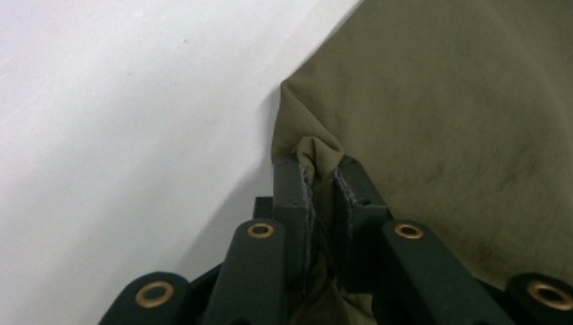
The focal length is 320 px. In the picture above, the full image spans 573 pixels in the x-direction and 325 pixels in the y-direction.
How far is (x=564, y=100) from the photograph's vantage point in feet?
0.429

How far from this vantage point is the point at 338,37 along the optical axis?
128 mm

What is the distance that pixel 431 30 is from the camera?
5.23 inches

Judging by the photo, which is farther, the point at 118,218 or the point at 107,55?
the point at 107,55

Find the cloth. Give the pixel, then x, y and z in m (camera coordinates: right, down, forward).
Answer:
(489,94), at (0.079, -0.026, 0.123)

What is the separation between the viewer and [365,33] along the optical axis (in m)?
0.128

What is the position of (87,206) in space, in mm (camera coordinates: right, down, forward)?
(-66, 15, 105)

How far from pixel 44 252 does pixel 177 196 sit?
43 millimetres

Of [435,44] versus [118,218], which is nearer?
[118,218]

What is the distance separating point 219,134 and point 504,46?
124mm

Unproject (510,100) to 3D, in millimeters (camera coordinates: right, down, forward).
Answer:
(87, -24, 122)

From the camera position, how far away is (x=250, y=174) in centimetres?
11.7

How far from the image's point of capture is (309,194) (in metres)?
0.085

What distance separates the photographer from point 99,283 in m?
0.098

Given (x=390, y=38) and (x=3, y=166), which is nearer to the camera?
(x=3, y=166)

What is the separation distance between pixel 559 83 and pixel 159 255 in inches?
6.80

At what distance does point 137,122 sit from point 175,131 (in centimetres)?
1.4

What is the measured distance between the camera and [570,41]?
144mm
